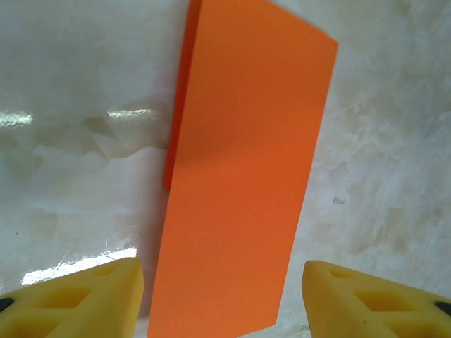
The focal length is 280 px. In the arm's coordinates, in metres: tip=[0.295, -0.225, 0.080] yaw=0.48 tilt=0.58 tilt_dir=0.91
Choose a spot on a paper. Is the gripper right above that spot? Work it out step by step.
Paper: at (239, 177)
Going straight down, the gripper lands at: (174, 225)
Gap right in the picture ≈ 0.038 m
Gap up in the picture ≈ 0.019 m
Picture right, in the arm's axes = (cos(yaw), sin(yaw)) = (cos(0.48), sin(0.48)) = (0.887, 0.462)
Picture up, in the arm's axes = (-sin(yaw), cos(yaw)) = (-0.462, 0.887)
Move = gap right × picture right + gap up × picture up = 0.038 × (0.887, 0.462) + 0.019 × (-0.462, 0.887) = (0.025, 0.034) m
Target = tip + move = (0.295, -0.225) + (0.025, 0.034) = (0.320, -0.191) m
Length of the move = √(0.025² + 0.034²) = 0.042 m
Lined up (within 0.02 m)? 0.042 ≥ 0.02, so no
